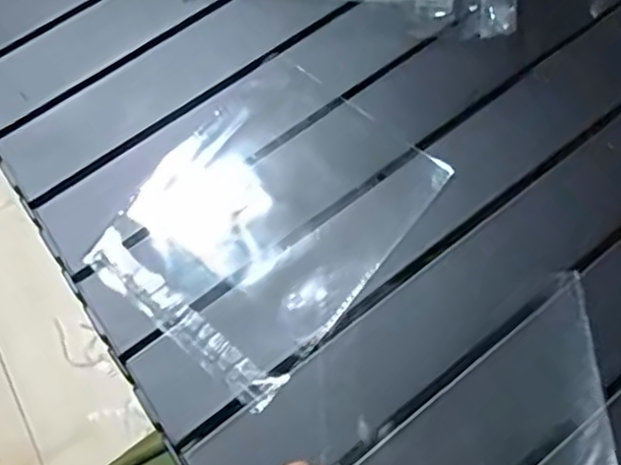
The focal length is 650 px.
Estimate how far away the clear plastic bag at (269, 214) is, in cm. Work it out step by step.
Edge pixels: (362, 110), (174, 344)
Actual size ≈ 18.2 cm
Apparent size = sqrt((362 - 174)^2 + (344 - 110)^2) = 300 px
Distance from the camera = focal length * actual size / apparent size = 650 * 18.2 / 300 = 39.4 cm
